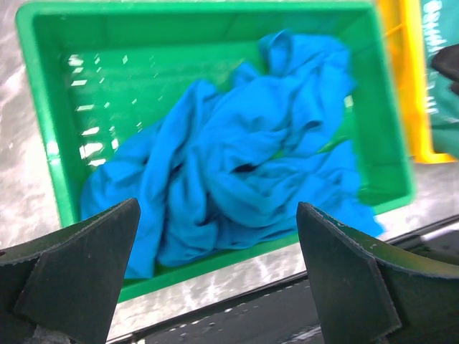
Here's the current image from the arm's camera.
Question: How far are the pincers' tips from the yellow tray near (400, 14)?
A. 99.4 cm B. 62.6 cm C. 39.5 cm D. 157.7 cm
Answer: C. 39.5 cm

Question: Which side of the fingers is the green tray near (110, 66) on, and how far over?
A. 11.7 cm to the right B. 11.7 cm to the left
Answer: B. 11.7 cm to the left

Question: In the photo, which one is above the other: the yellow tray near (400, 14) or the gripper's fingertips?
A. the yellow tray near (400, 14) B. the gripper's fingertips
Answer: A. the yellow tray near (400, 14)

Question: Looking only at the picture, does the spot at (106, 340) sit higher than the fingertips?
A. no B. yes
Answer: A. no

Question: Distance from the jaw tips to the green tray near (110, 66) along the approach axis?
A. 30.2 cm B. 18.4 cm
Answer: B. 18.4 cm

